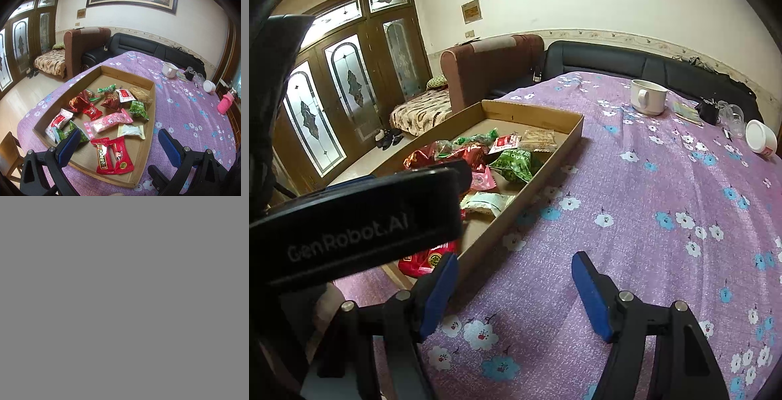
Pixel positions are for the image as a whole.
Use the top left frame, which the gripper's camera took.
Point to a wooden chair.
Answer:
(9, 152)

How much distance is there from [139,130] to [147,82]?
17.8 centimetres

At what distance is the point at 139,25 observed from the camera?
121.7cm

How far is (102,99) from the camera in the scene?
0.234m

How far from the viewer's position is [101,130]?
0.163 meters

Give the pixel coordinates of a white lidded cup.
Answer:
(209,86)

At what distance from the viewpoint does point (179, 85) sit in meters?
0.382

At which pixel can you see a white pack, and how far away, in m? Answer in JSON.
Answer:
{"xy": [130, 131], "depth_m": 0.166}

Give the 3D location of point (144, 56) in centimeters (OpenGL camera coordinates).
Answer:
(19.0, 34.4, -61.8)

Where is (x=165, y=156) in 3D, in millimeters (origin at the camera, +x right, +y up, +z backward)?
(98, -115, -153)

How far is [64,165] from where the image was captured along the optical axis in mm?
57

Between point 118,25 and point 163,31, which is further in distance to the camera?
point 118,25

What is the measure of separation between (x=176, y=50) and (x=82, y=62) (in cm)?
150.8

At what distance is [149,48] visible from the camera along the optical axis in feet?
4.095

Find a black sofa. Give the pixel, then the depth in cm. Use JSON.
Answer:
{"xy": [135, 45], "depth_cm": 130.2}

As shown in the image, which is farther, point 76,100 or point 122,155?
point 76,100

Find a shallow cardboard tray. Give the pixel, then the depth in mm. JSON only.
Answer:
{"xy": [152, 116], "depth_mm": 191}

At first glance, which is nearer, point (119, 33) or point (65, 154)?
point (65, 154)

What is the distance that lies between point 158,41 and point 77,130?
5.870ft

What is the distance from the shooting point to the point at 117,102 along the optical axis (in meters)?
0.203

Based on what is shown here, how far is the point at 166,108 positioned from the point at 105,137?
0.202 metres

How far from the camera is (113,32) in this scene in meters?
1.478

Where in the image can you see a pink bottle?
(224, 105)
